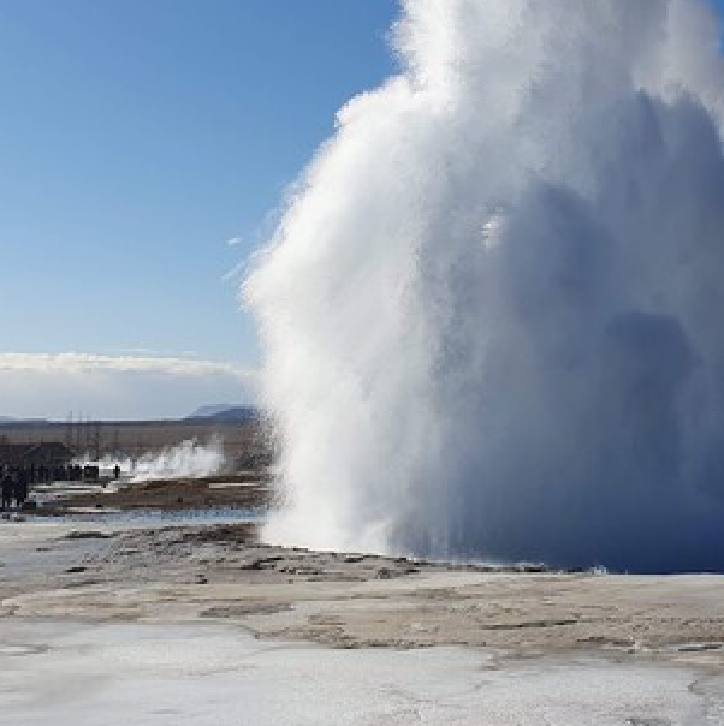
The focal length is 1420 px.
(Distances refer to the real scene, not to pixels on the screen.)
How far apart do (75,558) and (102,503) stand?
24650 millimetres

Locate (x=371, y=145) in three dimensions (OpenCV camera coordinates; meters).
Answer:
(0.16, -3.59, 23.27)

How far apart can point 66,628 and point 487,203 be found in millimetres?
11625

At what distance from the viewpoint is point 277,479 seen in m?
25.4

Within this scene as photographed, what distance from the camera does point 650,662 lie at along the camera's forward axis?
954 cm

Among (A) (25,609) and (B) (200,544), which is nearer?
(A) (25,609)

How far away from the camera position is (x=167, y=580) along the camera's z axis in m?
16.4

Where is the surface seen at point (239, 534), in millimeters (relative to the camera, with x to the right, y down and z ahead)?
(-1945, 2742, 23143)

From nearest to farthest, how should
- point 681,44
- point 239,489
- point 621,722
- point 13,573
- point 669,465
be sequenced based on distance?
point 621,722 → point 13,573 → point 669,465 → point 681,44 → point 239,489

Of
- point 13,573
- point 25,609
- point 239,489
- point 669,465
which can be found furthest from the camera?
point 239,489

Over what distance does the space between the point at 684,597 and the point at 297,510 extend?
1095 cm

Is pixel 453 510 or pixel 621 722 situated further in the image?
pixel 453 510

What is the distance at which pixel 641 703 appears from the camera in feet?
26.3

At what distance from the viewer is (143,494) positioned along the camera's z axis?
50098 millimetres

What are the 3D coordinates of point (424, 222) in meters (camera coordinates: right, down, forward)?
(0.98, -2.19, 22.01)

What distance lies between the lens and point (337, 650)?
10.6 meters

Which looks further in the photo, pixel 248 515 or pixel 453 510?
pixel 248 515

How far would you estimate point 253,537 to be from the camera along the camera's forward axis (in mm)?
22698

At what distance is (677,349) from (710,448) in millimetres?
1622

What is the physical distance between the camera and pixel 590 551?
1989 centimetres

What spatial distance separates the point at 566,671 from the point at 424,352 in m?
12.7

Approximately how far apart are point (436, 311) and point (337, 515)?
3.60 meters

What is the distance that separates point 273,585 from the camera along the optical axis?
15668 millimetres
